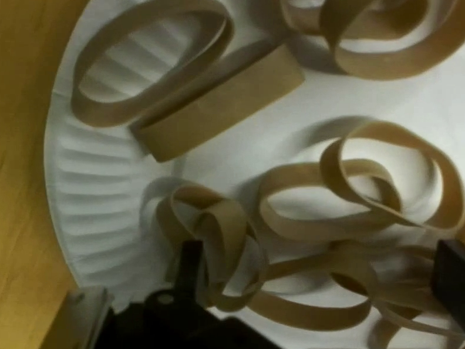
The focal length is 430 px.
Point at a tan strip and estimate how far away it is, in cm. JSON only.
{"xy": [214, 109], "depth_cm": 14.3}
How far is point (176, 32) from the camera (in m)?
0.138
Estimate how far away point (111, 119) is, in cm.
15.0
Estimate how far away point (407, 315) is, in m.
0.182
